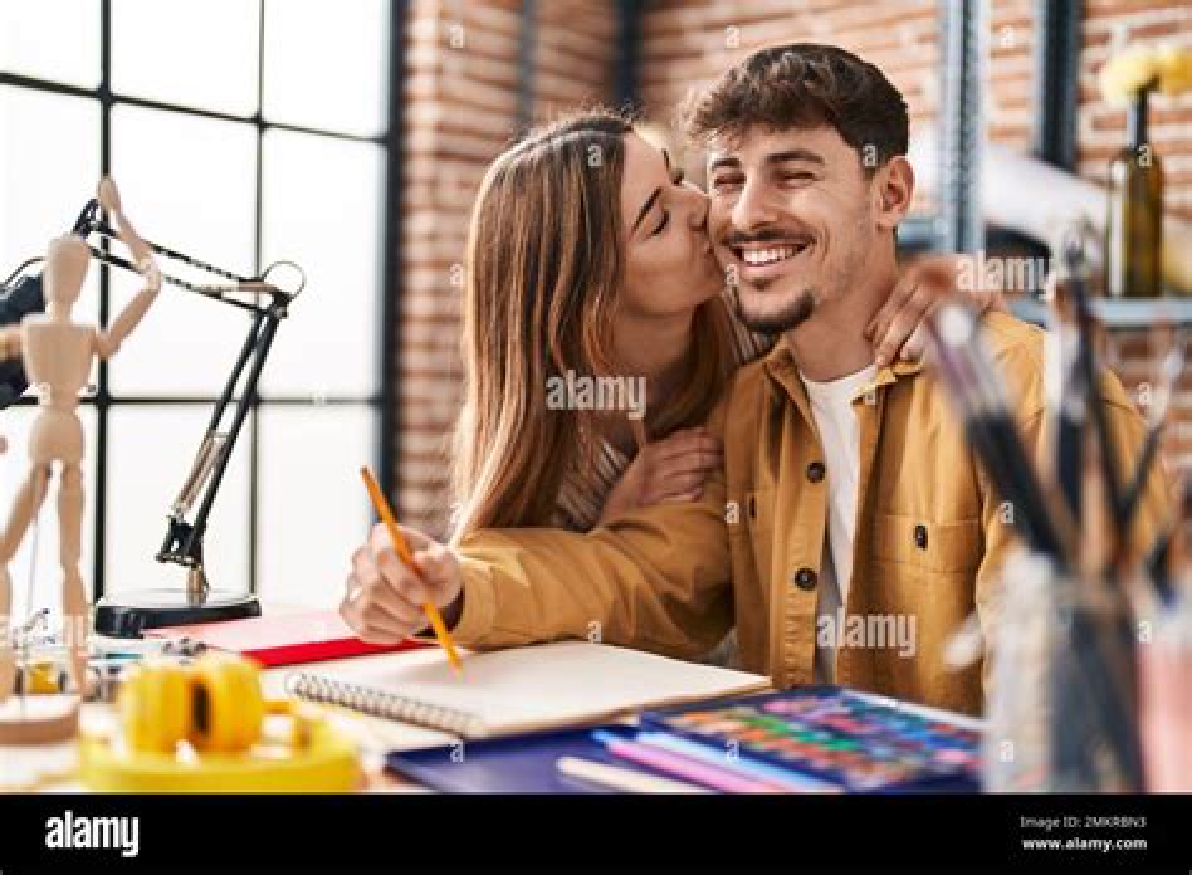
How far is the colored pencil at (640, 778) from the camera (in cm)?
70.6
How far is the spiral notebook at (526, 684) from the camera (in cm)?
89.5
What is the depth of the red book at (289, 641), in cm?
110.1
